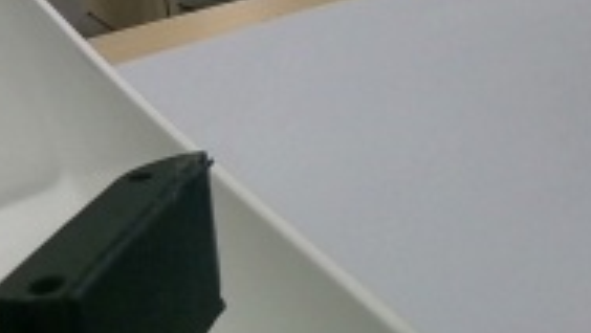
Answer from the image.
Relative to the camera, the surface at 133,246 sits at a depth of 3 in.
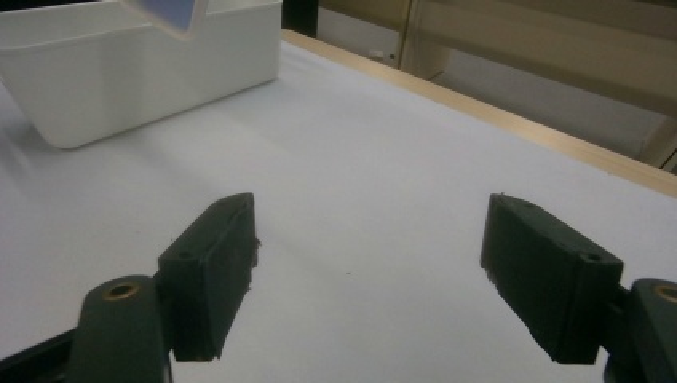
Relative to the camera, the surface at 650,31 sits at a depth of 45 in.
